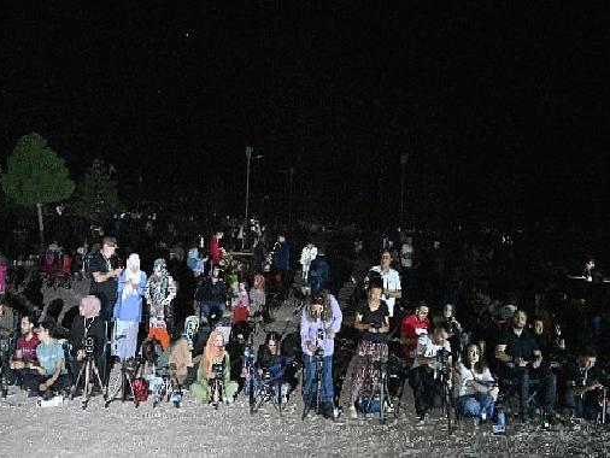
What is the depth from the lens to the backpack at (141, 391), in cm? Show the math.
Edges: (139, 377), (139, 402)
True size parallel to the image plane ≈ 28.8 cm
Size in pixels = 402 − 377 = 25 px
Focal length ≈ 840 px
Distance from the camera = focal length × true size ÷ size in pixels = 840 × 28.8 ÷ 25 = 967.7 cm
